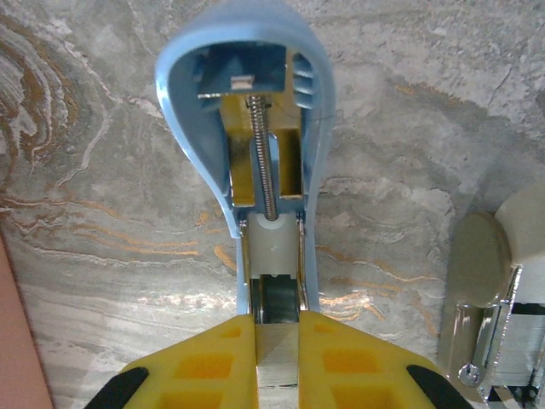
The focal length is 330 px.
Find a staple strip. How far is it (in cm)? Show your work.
Location: (277, 375)
Edge pixels: (277, 324), (277, 386)
Apparent span = 386 - 324 = 62 px
True span ~ 1.7 cm
Distance = focal length * true span / apparent span = 330 * 1.7 / 62 = 9.0 cm
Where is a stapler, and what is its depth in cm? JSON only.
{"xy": [197, 163], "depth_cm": 6.3}
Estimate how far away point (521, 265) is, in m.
0.077
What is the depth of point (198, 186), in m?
0.105
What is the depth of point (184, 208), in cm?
10.7
